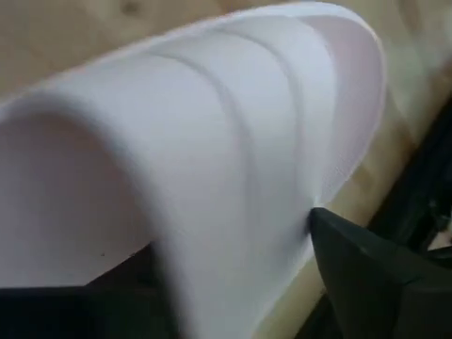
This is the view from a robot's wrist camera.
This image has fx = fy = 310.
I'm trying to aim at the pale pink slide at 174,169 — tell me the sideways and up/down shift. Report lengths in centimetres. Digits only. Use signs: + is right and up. [-2.6, 3.0]
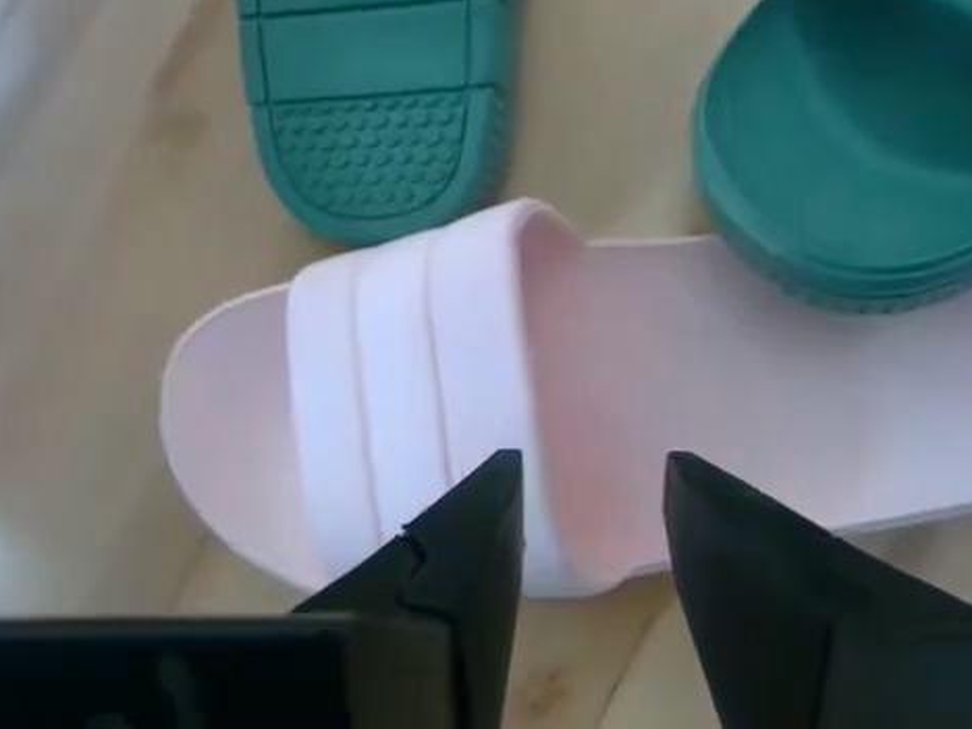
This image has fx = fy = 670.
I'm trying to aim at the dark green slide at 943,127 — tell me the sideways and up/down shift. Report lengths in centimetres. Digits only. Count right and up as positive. [9.1, 5.3]
